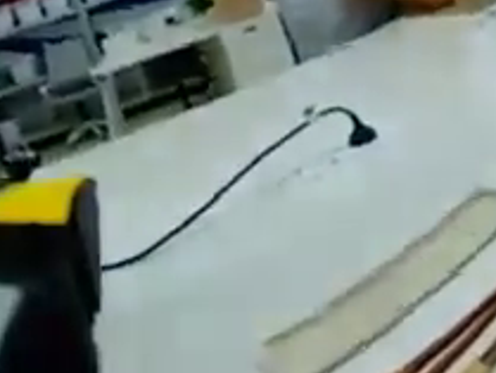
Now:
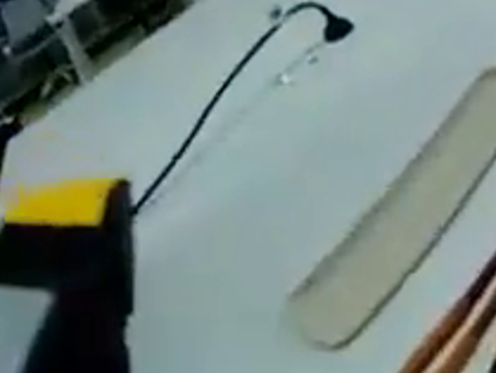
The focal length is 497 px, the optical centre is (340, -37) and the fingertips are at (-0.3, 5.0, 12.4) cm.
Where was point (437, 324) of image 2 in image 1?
out of view
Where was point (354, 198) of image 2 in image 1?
[336, 278]
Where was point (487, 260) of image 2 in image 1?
[436, 341]
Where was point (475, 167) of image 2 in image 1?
[445, 270]
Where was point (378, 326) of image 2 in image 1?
out of view
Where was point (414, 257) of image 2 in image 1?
[376, 331]
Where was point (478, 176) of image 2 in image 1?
[444, 279]
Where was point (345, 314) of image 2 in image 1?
[308, 364]
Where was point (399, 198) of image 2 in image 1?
[375, 284]
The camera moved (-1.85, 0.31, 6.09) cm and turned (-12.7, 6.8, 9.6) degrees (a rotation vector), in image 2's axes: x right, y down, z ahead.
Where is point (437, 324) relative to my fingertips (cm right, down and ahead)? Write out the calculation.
In image 1: out of view, so can't triangulate
Estimated depth ≈ 19.8 cm
Right of the camera ≈ 4.9 cm
Down from the camera ≈ 18.2 cm
Offset = (right, down, depth) - fingertips = (4.9, 18.2, 19.8) - (-0.3, 5.0, 12.4) = (5.2, 13.2, 7.4) cm
Between the fingers? no
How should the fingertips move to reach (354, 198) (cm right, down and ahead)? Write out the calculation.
In image 1: (336, 278)
Lens distortion: too large to triangulate
Estimated depth ≈ 32.1 cm
Right of the camera ≈ 1.0 cm
Down from the camera ≈ 16.4 cm
Offset = (right, down, depth) - fingertips = (1.0, 16.4, 32.1) - (-0.3, 5.0, 12.4) = (1.3, 11.4, 19.7) cm
Between the fingers? no
